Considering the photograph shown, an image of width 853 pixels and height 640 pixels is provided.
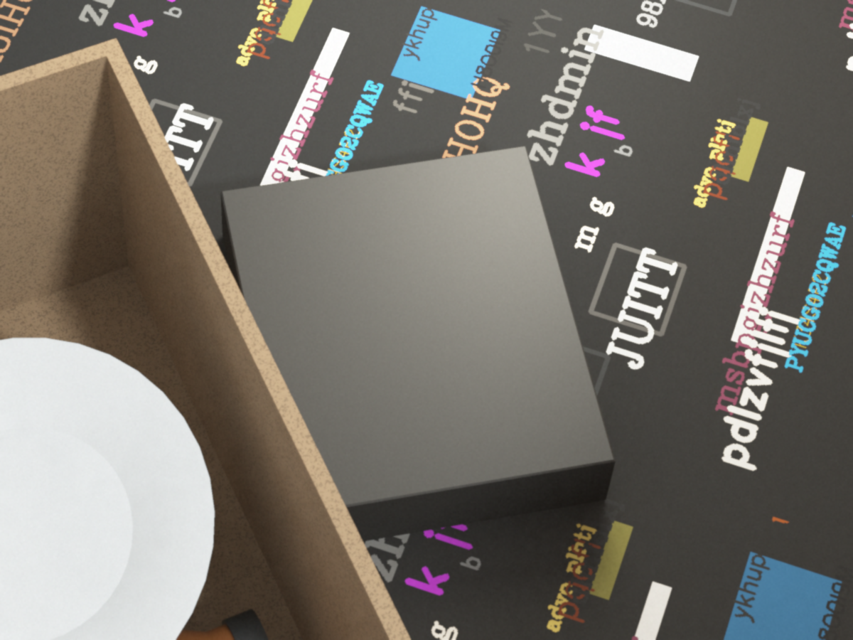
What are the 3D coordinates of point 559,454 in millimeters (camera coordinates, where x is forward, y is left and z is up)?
(1095, -59, -60)

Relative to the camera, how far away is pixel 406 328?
44.29 inches

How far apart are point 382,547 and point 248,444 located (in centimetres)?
10.3

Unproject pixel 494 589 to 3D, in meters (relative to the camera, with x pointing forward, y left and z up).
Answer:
(1.103, -0.031, -0.122)

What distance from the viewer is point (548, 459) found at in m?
1.093

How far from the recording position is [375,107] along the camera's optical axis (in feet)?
4.059

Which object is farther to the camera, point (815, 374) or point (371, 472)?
point (815, 374)

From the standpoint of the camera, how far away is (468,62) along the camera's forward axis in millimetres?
1254

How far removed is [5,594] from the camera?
3.302 ft

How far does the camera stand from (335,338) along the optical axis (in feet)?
3.676

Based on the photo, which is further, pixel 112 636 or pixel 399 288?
pixel 399 288

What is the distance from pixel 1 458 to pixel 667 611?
1.003 ft

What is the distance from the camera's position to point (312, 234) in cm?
114.9

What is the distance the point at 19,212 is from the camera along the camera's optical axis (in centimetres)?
110.2

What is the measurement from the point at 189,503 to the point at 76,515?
0.163 ft

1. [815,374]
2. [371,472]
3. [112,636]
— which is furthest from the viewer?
[815,374]

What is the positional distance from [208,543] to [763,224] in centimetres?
36.2
